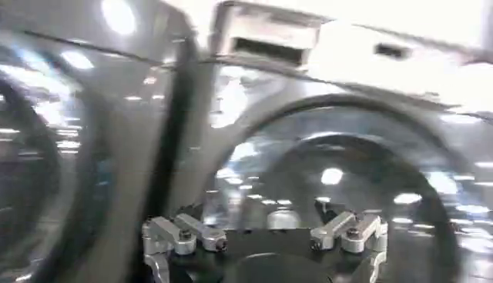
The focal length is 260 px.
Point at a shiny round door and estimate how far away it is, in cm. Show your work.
Pixel: (339, 177)
Edge pixels: (234, 147), (463, 220)
Size in pixels = √((463 − 234)² + (220 − 147)²) = 240 px
Actual size ≈ 41.6 cm
Distance from the camera = focal length × actual size / size in pixels = 260 × 41.6 / 240 = 45.1 cm
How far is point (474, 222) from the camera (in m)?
0.435
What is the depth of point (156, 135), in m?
0.478
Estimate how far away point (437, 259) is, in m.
0.427
